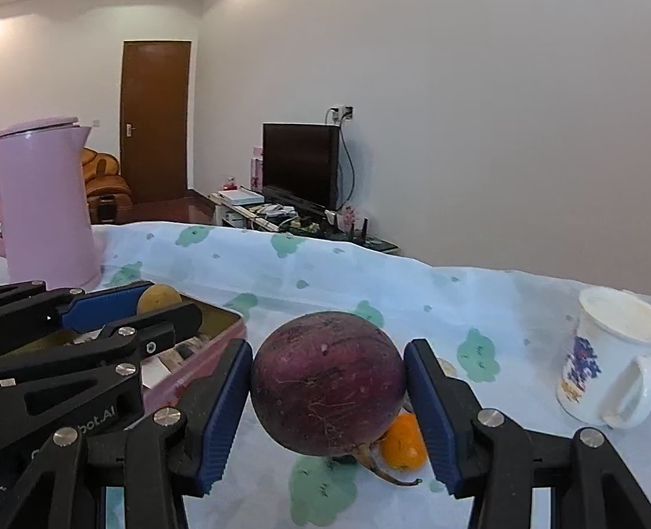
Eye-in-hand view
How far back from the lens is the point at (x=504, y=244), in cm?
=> ~123.9 cm.
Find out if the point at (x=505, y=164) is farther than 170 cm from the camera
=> Nope.
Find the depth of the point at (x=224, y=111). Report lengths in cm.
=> ~313.2 cm.
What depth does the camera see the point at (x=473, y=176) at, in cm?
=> ~129.9 cm.
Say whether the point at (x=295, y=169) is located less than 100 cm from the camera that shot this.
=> Nope.
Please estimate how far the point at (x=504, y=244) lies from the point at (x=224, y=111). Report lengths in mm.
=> ~2864 mm.
